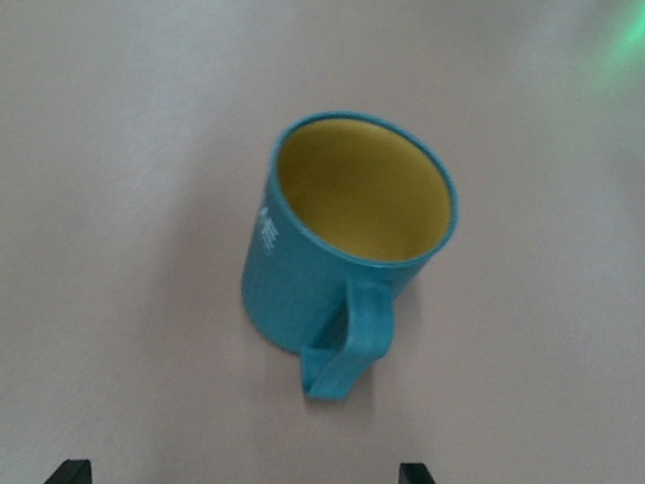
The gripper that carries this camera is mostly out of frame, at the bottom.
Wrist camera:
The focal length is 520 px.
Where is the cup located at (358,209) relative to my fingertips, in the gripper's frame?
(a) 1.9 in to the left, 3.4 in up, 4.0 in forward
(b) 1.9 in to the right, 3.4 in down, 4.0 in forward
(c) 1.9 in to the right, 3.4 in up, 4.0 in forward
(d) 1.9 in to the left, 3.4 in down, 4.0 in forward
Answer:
c
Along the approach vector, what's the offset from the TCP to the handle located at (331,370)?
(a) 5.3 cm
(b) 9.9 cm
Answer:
a
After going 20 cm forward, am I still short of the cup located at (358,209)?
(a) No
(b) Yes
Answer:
a
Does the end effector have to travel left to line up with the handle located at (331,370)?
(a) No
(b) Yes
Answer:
a
